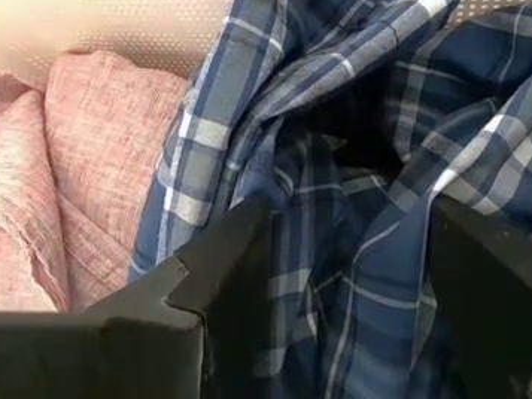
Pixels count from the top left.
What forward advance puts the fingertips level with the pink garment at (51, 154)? 9.1 centimeters
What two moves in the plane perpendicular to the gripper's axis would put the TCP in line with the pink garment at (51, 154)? left by 11.5 centimeters; down by 2.3 centimeters
